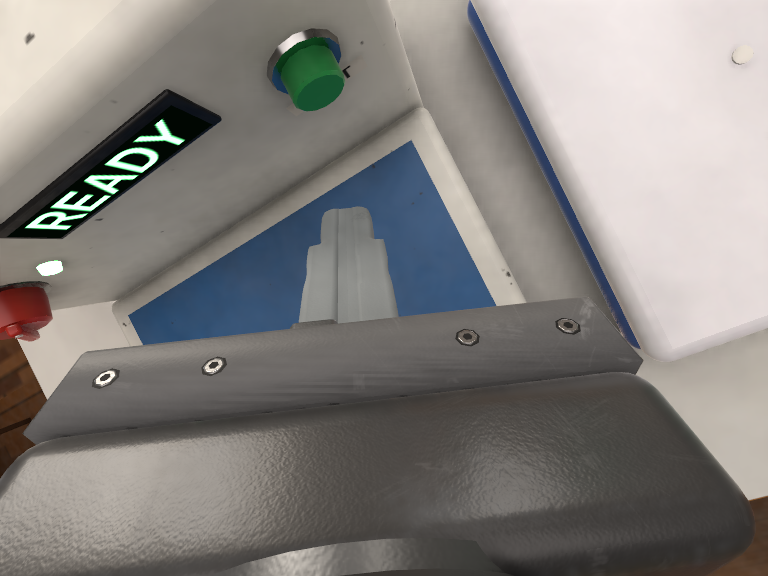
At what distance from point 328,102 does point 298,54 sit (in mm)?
25

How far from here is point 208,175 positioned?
21.4cm

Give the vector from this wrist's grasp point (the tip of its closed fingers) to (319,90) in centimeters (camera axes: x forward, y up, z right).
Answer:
(-0.1, 6.0, -1.3)

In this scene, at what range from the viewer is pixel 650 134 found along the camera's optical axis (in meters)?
0.225

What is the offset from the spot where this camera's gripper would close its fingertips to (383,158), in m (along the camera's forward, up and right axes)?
(0.107, 0.069, 0.015)

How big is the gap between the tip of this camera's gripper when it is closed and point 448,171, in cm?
12.9

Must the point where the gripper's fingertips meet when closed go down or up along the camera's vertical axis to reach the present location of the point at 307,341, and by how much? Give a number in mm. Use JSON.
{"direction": "down", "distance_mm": 38}

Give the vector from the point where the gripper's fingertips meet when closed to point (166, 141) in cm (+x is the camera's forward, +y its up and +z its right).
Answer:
(0.2, 3.9, -8.2)

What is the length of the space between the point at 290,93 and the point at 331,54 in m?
0.024

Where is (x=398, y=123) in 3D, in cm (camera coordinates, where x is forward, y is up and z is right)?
(26.4, 12.0, 1.1)

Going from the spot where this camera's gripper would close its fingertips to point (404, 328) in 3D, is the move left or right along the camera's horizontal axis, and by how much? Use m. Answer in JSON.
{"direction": "right", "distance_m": 0.020}

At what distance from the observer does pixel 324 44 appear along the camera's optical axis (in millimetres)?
154

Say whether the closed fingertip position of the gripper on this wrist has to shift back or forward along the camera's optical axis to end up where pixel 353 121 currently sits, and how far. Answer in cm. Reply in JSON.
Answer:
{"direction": "forward", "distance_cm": 7.7}

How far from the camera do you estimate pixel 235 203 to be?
27.0 centimetres

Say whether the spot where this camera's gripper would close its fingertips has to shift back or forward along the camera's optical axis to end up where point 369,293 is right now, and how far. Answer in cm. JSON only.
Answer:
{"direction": "back", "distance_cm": 5.5}

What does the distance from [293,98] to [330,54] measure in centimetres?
2.4

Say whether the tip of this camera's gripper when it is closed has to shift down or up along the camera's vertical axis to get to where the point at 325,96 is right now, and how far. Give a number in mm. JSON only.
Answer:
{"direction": "up", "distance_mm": 61}

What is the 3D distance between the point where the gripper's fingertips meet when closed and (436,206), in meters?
0.120

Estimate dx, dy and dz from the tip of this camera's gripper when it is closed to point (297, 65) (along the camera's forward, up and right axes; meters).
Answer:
(-0.010, 0.066, -0.020)

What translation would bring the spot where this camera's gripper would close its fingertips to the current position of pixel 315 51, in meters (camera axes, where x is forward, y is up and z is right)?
(-0.010, 0.072, -0.013)
